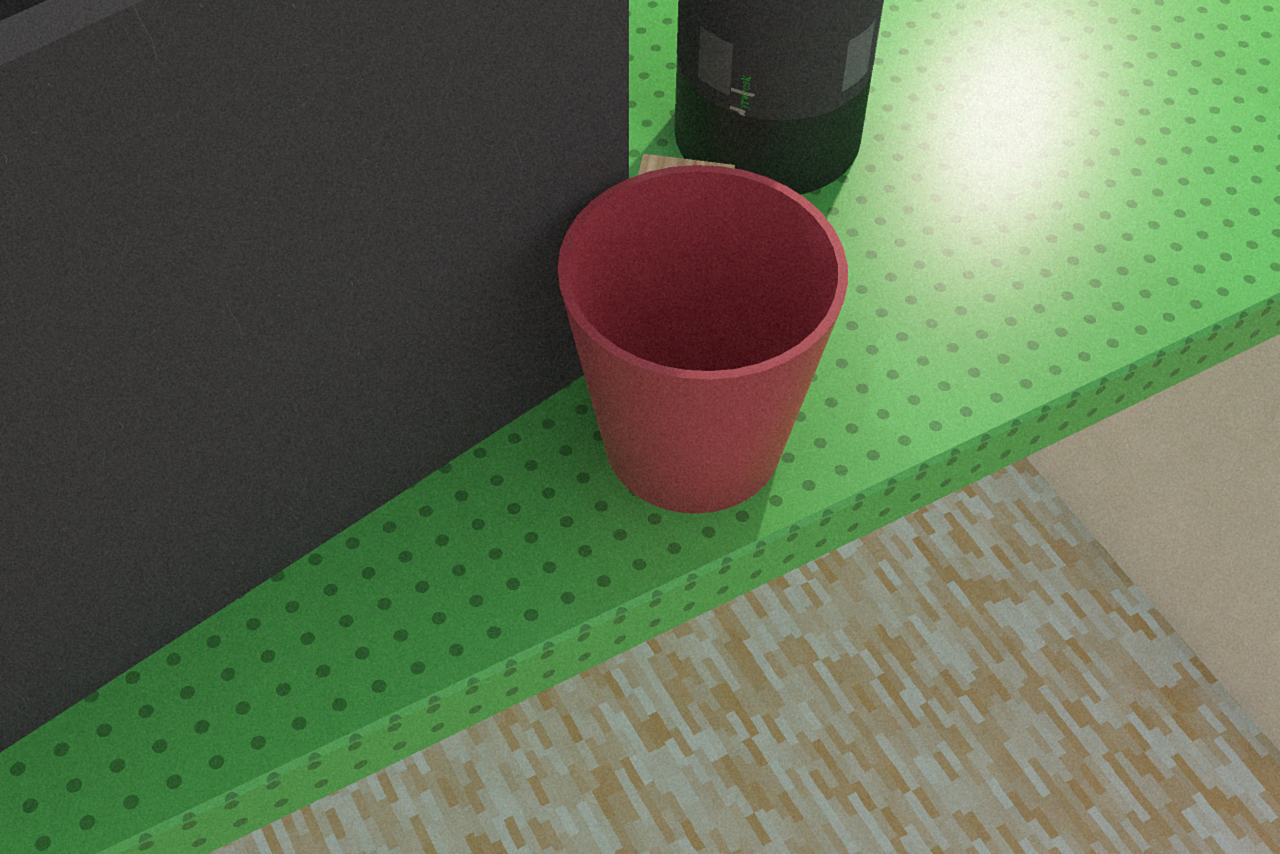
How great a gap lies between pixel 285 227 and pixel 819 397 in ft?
0.708

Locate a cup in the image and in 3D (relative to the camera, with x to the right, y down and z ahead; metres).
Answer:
[699, 308], at (0.020, -0.040, 0.529)

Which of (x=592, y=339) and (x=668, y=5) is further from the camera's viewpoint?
(x=668, y=5)

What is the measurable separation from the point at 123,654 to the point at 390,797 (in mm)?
813

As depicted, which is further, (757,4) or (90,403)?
(757,4)

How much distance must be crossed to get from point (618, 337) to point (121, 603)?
17.9 cm

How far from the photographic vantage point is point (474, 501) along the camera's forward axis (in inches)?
20.48

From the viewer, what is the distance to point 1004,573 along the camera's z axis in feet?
4.543

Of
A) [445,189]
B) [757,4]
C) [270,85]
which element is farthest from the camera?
[757,4]

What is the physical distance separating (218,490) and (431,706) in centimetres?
9.3

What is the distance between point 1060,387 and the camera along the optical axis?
551 millimetres

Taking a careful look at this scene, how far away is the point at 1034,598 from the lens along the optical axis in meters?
1.369

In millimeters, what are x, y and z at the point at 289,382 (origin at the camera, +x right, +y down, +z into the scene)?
(-101, -13, 446)

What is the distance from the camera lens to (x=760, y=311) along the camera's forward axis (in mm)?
520

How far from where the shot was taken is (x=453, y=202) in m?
0.444

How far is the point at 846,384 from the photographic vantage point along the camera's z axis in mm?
552

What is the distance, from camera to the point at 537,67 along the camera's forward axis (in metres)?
0.432

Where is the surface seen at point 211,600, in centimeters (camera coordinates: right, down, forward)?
(-13.5, 5.5, 48.8)
